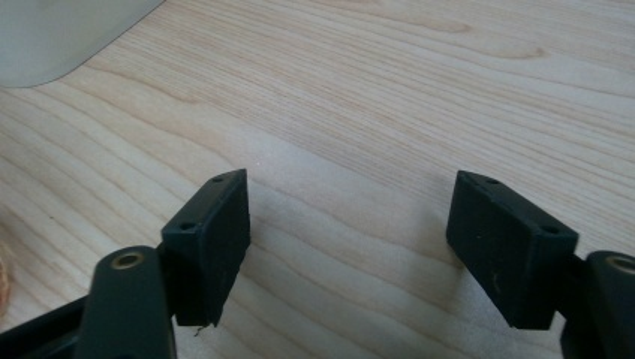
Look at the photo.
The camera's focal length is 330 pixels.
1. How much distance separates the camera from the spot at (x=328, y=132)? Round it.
About 12 cm
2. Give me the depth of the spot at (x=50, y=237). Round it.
About 11 cm
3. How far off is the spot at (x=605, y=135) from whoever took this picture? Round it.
About 12 cm
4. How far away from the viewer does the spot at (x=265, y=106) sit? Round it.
About 13 cm
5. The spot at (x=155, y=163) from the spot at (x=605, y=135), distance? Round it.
About 17 cm
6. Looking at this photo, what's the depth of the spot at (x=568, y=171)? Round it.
About 11 cm
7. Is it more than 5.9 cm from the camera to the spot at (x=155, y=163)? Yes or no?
Yes
